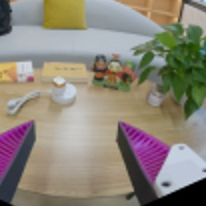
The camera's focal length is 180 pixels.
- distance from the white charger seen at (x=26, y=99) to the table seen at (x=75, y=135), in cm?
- Close to 22.0 cm.
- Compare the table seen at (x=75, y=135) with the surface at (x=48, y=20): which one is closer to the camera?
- That's the table seen at (x=75, y=135).
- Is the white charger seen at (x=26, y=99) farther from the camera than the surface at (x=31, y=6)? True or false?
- False.
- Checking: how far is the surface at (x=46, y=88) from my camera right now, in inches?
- 26.9 in from the camera.
